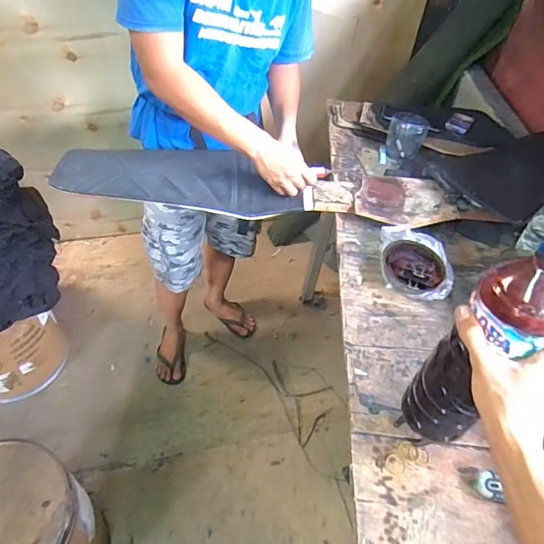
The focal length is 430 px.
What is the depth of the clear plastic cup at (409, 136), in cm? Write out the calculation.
Edge pixels: (401, 112), (401, 160)
Real span ≈ 12.9 cm
Span in pixels = 160 − 112 = 48 px
Distance = focal length × real span / span in pixels = 430 × 12.9 / 48 = 115.6 cm
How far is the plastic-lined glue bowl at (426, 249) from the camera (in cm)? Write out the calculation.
Edge pixels: (380, 269), (452, 269)
Real span ≈ 14.5 cm
Span in pixels = 452 − 380 = 72 px
Distance = focal length × real span / span in pixels = 430 × 14.5 / 72 = 86.6 cm
